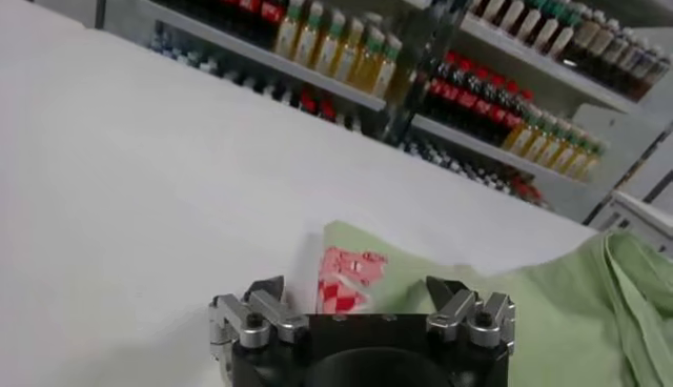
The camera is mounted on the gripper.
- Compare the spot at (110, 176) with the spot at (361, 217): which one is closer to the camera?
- It looks like the spot at (110, 176) is nearer.
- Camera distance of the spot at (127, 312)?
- About 0.184 m from the camera.
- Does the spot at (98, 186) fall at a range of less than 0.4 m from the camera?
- yep
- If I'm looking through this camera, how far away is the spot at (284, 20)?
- It's about 1.129 m away.
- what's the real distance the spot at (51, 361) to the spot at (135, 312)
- Estimated: 0.039 m.
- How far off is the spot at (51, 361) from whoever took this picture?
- I'd estimate 0.153 m.
